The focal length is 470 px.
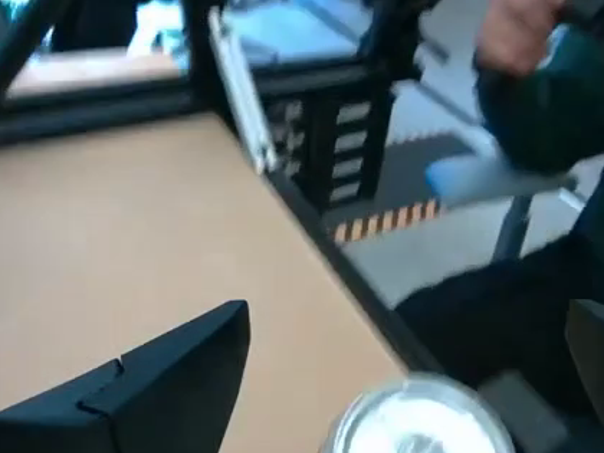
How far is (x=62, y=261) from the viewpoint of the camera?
35.2 cm

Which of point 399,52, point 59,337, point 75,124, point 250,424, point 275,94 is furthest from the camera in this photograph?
point 399,52

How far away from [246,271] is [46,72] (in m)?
0.320

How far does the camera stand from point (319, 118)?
24.63 inches

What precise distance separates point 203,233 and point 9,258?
130 millimetres

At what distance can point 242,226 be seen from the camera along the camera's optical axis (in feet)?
1.307

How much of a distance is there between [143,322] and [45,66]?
13.26 inches

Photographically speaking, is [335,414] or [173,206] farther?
[173,206]

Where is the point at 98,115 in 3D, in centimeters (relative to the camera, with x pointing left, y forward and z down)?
(19.6, 48.6, -10.8)

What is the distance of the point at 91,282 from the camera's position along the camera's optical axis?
33.9 centimetres

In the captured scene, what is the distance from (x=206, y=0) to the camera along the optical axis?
1.574 ft

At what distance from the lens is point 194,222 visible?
1.301 ft

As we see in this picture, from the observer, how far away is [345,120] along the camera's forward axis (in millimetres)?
646

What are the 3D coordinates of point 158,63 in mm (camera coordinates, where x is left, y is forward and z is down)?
(158, 552, -182)

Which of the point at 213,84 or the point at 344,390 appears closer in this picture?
the point at 344,390

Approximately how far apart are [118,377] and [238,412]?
21.7 cm

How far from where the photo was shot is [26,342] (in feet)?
0.981
